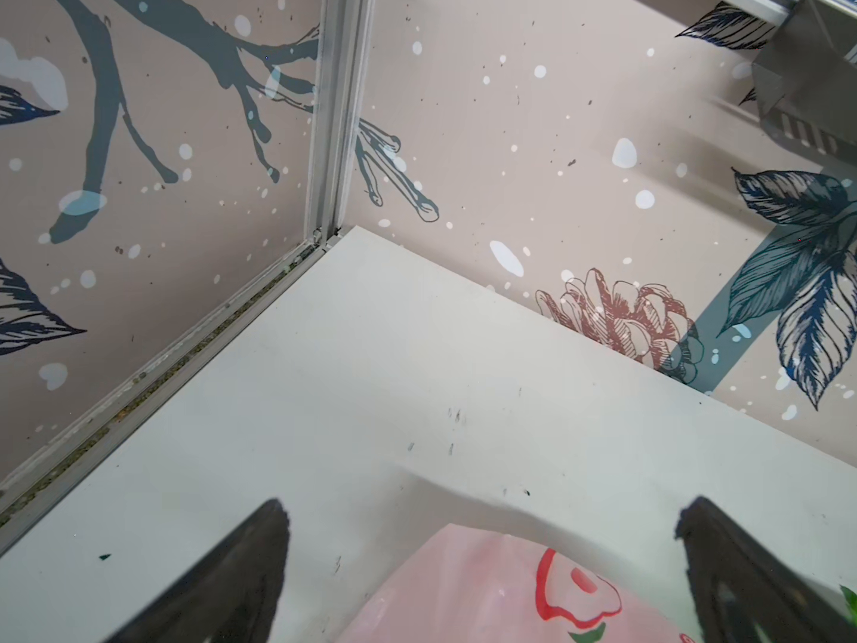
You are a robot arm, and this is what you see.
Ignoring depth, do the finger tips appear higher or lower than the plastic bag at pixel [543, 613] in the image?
Higher
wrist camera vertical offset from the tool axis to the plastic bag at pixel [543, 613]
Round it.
19 cm down
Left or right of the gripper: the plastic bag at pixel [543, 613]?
Right
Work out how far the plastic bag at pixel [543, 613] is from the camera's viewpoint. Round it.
~25 cm
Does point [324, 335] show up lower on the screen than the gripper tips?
No
